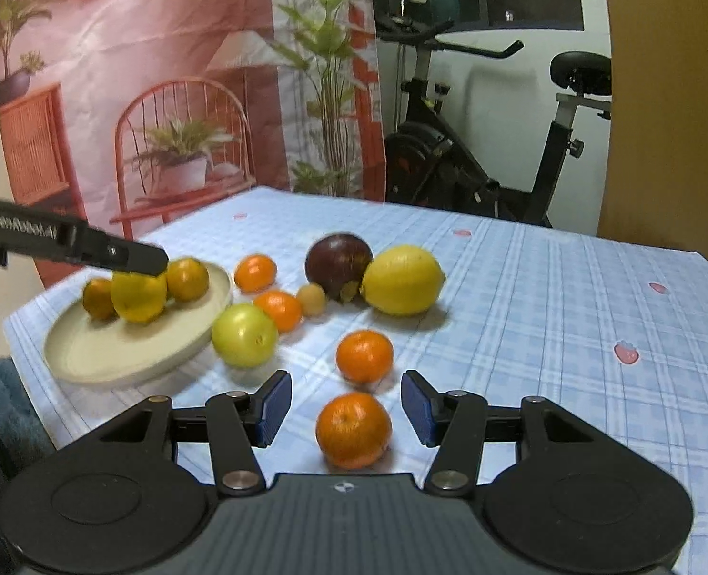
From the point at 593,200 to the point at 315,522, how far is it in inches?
51.91

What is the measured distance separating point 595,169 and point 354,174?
857mm

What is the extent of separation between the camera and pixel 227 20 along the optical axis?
2.489 feet

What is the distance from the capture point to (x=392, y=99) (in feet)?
4.715

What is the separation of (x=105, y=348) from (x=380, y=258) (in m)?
0.254

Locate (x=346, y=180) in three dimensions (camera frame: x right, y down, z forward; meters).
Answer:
(-0.025, -0.372, 1.207)

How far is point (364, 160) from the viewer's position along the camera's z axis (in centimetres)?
121.3

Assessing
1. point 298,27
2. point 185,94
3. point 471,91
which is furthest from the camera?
point 471,91

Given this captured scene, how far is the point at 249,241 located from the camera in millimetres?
457

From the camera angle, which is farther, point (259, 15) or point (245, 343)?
point (259, 15)

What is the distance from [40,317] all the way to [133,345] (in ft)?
0.688

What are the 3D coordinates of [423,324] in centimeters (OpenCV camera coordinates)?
(5.6, 2.9, 28.0)

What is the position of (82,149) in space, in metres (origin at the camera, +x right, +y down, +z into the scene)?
(-0.714, -0.368, 0.685)

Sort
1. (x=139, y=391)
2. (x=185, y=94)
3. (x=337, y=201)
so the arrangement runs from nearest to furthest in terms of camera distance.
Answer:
(x=139, y=391) < (x=337, y=201) < (x=185, y=94)

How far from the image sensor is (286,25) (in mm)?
862

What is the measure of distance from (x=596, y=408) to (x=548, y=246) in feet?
0.878

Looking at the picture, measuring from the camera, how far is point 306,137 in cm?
106.8

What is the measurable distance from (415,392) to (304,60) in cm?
113.5

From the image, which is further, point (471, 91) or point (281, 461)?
point (471, 91)

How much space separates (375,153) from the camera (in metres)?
1.225

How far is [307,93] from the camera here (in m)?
1.004

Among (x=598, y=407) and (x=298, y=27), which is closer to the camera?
(x=598, y=407)

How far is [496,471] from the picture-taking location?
0.521ft
